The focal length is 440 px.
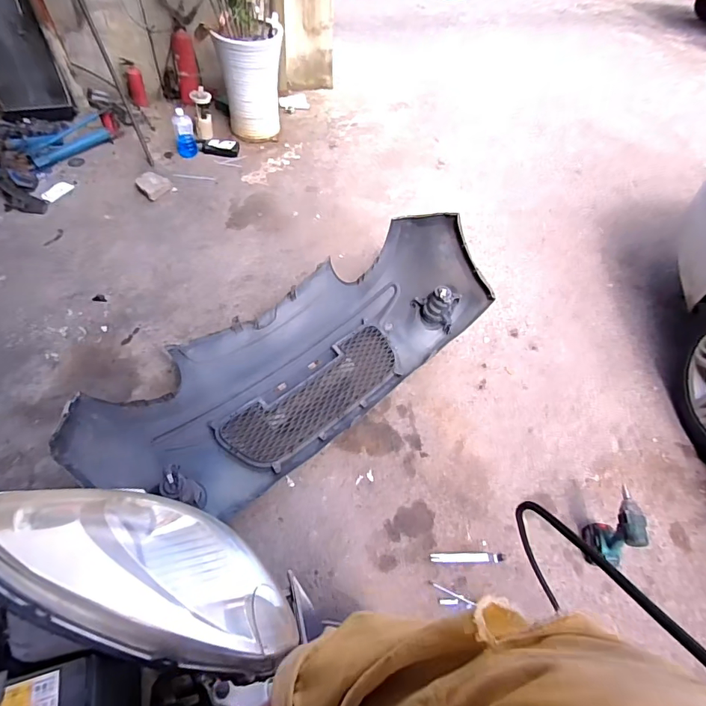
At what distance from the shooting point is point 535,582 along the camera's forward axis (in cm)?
142.1

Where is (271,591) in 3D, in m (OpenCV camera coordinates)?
(-0.128, 0.376, 0.699)

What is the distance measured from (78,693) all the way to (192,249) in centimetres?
221.7

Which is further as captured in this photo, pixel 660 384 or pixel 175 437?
pixel 660 384

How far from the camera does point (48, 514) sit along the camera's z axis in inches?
24.79

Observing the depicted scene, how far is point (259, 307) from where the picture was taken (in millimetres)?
2166

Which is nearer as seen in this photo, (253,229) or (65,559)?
(65,559)

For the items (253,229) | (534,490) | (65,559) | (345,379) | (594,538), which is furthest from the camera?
(253,229)

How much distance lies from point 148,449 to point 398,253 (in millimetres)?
1330

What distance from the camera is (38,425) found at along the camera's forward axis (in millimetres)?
1752

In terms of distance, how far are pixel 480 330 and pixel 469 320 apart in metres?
0.237

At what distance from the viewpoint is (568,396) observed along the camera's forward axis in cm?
192.1

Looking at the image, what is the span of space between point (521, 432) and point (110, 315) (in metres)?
1.946

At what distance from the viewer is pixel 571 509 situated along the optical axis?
157.7cm

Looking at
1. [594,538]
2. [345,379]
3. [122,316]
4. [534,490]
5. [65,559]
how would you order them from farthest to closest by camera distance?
[122,316] → [345,379] → [534,490] → [594,538] → [65,559]

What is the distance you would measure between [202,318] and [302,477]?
3.044ft

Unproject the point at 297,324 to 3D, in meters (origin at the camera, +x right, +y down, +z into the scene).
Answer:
(-0.242, -0.125, 1.927)

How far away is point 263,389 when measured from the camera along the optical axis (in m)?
1.800

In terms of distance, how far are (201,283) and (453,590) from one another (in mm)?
1770

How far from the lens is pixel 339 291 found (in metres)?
2.009

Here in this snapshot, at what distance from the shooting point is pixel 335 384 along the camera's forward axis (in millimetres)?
1867

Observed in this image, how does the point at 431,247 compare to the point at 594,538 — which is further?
the point at 431,247

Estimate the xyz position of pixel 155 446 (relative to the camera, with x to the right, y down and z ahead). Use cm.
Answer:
(-67.1, 31.8, 150.6)
